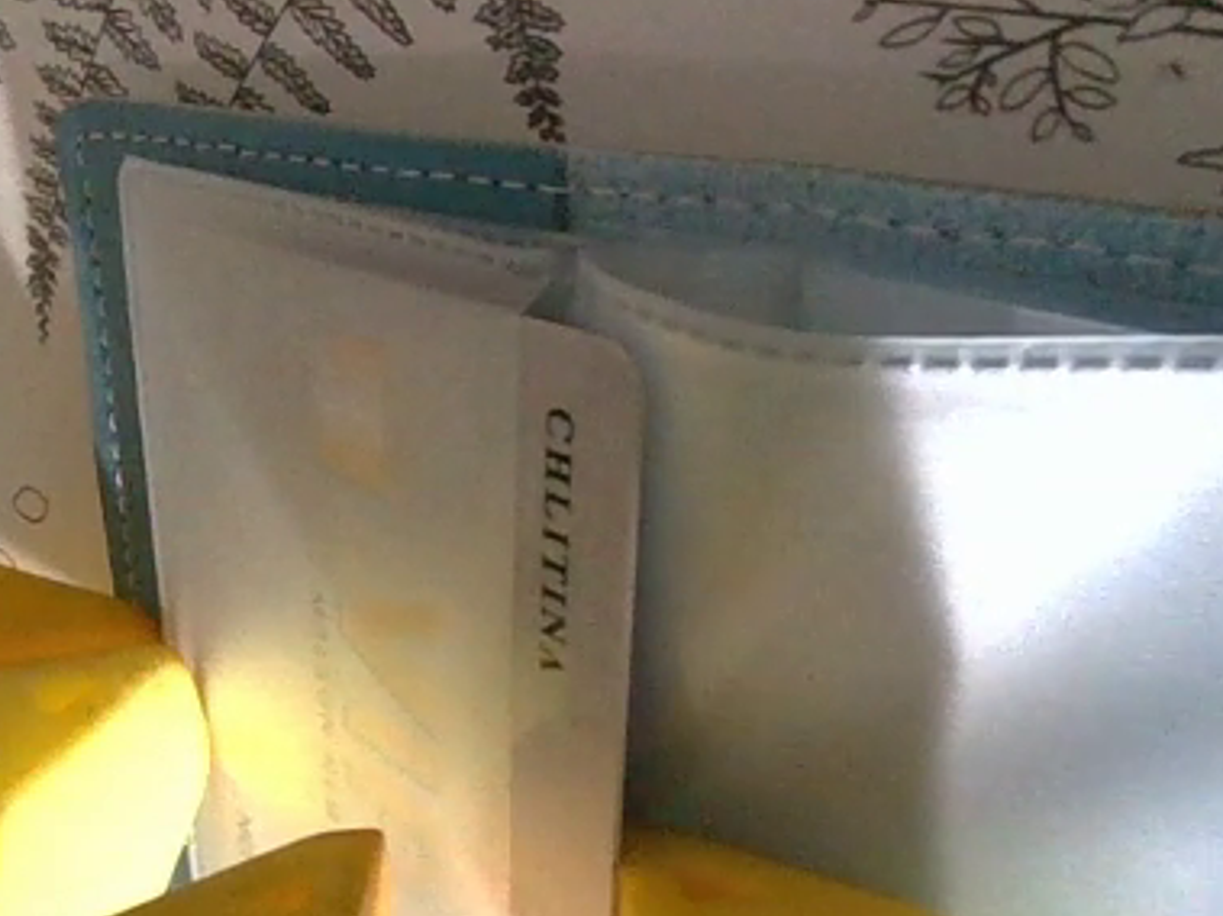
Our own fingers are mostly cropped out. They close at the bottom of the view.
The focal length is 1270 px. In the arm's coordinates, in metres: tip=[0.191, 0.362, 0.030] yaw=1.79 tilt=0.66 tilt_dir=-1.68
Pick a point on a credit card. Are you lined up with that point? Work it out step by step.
Credit card: at (572, 607)
Spot straight below the gripper: (496, 888)
Offset right in the image ≈ 0.006 m
Offset up in the image ≈ 0.024 m
Image right, in the arm's axes = (cos(yaw), sin(yaw)) = (cos(1.79), sin(1.79)) = (-0.217, 0.976)
Image up, in the arm's axes = (-sin(yaw), cos(yaw)) = (-0.976, -0.217)
Move = offset right × image right + offset up × image up = 0.006 × (-0.217, 0.976) + 0.024 × (-0.976, -0.217) = (-0.025, 0.001) m
New position = tip + move = (0.191, 0.362) + (-0.025, 0.001) = (0.166, 0.363) m
Length of the move = √((-0.025)² + 0.001²) = 0.025 m
Lined up (within 0.02 m)? 0.025 ≥ 0.02, so no
